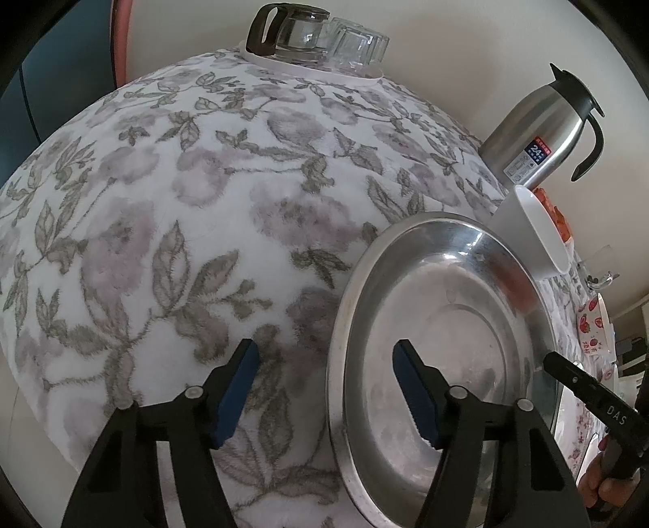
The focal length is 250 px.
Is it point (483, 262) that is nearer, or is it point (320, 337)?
point (320, 337)

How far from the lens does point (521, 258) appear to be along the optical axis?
7.35 inches

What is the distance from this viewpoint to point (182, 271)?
0.412ft

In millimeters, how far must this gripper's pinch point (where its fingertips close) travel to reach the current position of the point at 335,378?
36

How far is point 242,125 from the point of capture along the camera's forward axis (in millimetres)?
189

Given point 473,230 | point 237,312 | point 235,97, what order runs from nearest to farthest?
1. point 237,312
2. point 473,230
3. point 235,97

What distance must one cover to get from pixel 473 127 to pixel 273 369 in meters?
0.580

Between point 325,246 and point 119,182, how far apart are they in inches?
6.64

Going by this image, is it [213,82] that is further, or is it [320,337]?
[213,82]

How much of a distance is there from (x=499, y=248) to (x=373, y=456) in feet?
0.609

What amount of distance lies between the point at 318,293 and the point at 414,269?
7.5 cm

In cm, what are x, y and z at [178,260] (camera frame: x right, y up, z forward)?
(-8.4, 1.1, 12.7)

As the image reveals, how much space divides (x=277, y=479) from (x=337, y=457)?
45 mm

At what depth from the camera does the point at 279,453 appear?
0.103 meters

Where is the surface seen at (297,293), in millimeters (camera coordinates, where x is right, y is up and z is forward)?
(-15, -8, 141)

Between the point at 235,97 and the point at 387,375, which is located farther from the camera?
the point at 235,97

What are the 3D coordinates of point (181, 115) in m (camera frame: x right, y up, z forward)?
(-0.140, 0.163, 0.177)

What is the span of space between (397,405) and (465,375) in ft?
0.211

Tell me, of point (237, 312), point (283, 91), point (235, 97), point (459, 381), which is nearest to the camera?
point (237, 312)

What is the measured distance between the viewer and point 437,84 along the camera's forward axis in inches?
14.31

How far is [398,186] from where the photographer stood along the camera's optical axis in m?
0.208

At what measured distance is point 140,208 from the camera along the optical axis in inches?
5.14

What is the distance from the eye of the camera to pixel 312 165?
0.615 feet

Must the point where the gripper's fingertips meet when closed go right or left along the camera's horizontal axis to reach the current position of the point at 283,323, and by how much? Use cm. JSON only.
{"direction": "left", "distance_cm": 2.1}

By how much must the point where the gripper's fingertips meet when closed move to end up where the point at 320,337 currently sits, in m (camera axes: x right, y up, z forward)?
(-0.002, 0.003, 0.004)

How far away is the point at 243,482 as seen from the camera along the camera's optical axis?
0.090 meters

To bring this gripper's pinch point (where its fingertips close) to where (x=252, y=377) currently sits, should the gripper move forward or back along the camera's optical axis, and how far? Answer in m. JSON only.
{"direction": "back", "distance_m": 0.031}
